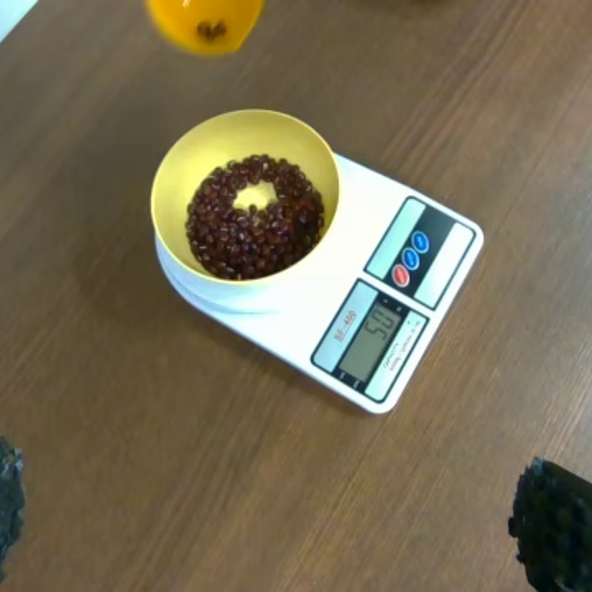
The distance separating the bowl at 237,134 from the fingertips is 30 cm.
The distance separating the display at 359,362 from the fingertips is 26 cm.
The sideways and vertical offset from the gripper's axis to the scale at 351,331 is 5 cm right and 11 cm down.
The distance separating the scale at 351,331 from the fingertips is 27 cm.
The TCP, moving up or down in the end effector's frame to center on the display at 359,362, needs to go 12 cm down.
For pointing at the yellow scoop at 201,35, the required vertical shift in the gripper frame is up.
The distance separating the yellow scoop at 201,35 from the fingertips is 28 cm.
